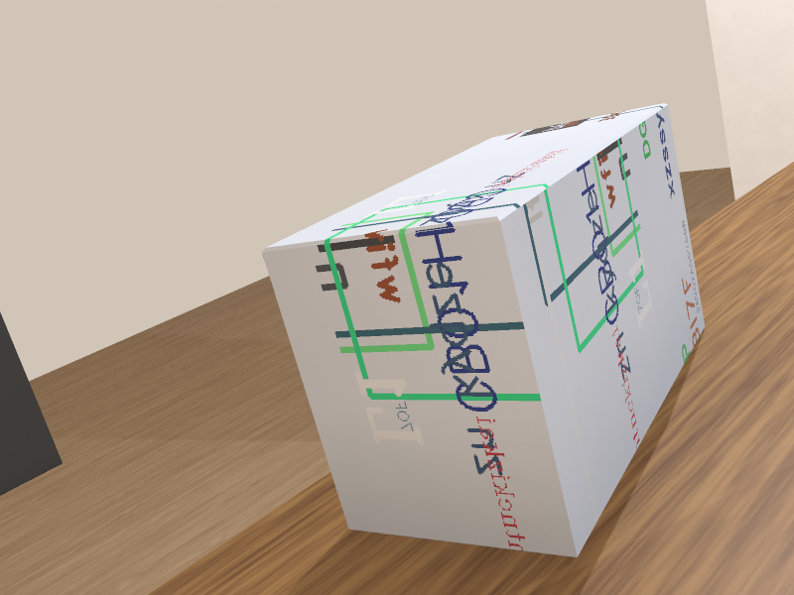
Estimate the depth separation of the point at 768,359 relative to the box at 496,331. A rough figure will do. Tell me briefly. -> It's 3 inches farther away.
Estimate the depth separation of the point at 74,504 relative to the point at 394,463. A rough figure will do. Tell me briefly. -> It's 96 inches farther away.
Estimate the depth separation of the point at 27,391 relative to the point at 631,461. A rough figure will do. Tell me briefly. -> It's 106 inches farther away.
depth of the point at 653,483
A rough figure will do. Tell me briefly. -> Maybe 8 inches.
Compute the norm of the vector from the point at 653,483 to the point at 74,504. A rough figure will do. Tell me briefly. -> 108 inches or so.
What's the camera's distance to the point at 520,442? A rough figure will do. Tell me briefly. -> Somewhere near 7 inches.
